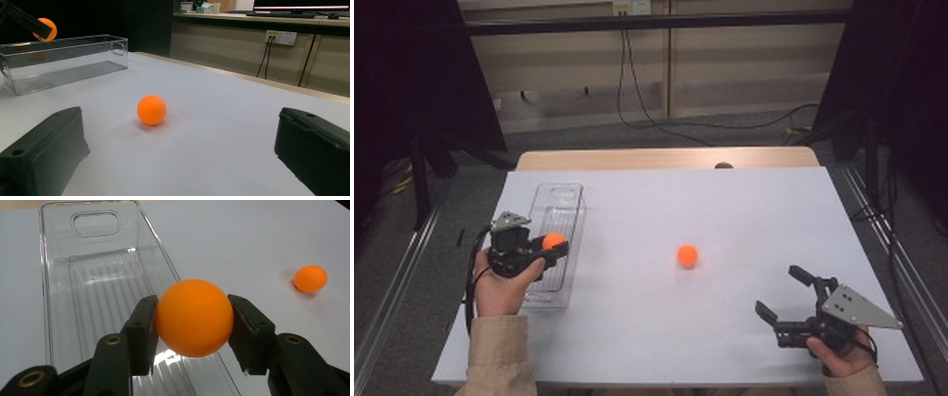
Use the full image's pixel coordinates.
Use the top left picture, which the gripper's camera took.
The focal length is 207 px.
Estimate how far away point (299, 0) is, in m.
1.467
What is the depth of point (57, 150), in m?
0.069
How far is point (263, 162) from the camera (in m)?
0.217
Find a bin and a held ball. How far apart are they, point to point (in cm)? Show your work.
Bin: at (60, 66), depth ~ 39.6 cm
Held ball: at (52, 31), depth ~ 36.5 cm
Difference in the image plane ~ 5.8 cm
Depth difference = 39.6 - 36.5 = 3.1 cm
Straight-line distance = sqrt(difference in the image plane**2 + depth difference**2) = sqrt(5.8**2 + 3.1**2) = 6.6 cm
